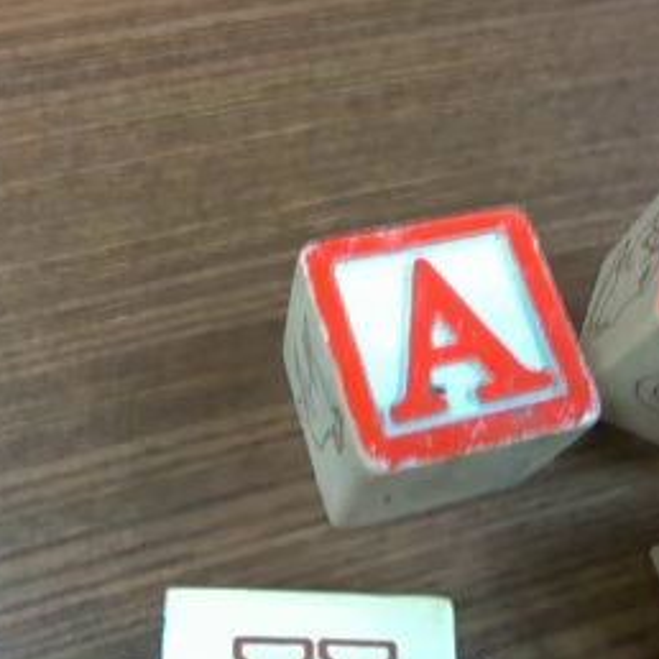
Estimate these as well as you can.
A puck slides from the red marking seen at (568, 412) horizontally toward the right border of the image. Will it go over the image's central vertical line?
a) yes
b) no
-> b
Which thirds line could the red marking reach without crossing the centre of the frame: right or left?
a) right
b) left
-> a
